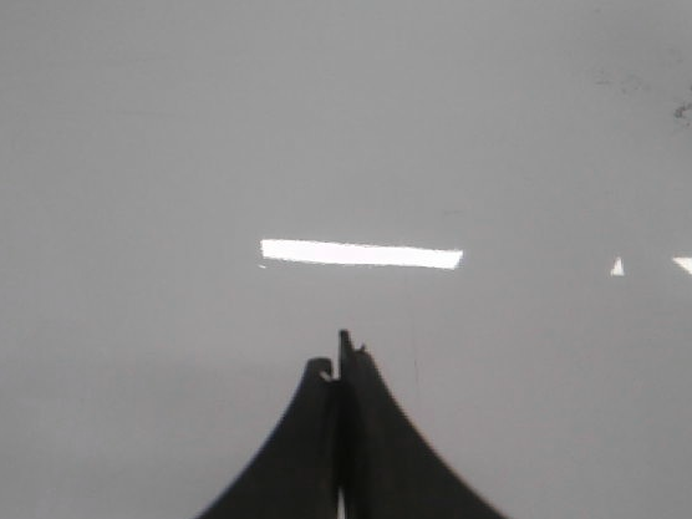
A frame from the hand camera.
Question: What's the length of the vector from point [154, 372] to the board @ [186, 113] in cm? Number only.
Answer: 15.6

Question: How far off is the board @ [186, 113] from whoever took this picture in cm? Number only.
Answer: 37.1

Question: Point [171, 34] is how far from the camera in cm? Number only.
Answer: 37.4

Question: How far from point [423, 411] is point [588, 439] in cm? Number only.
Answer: 9.7

